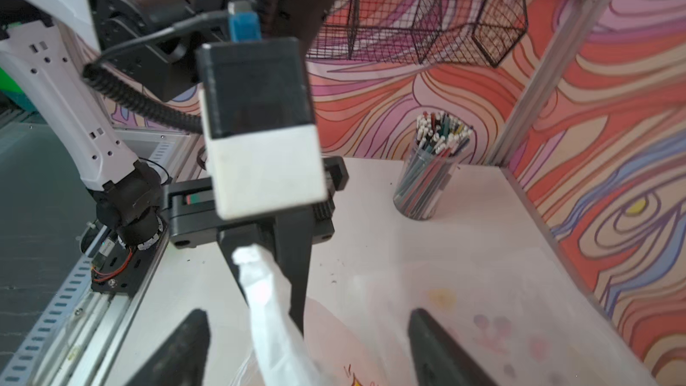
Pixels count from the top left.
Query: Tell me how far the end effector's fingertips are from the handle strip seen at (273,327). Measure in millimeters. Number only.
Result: 19
